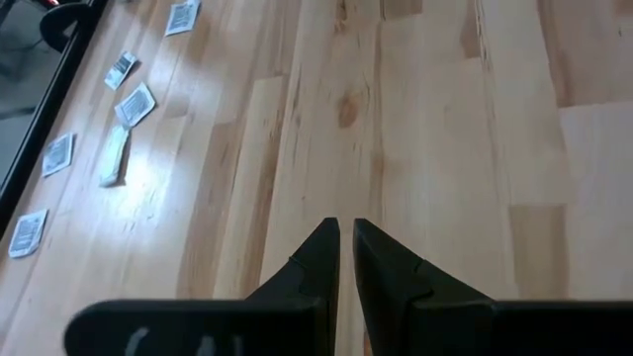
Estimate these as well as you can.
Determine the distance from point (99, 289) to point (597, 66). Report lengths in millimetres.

472 millimetres

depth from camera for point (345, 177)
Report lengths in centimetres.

26.5 centimetres

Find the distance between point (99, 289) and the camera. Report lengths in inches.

12.7 inches

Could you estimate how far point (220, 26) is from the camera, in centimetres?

41.3 centimetres

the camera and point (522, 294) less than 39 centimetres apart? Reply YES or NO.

YES

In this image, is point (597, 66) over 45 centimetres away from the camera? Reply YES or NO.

NO

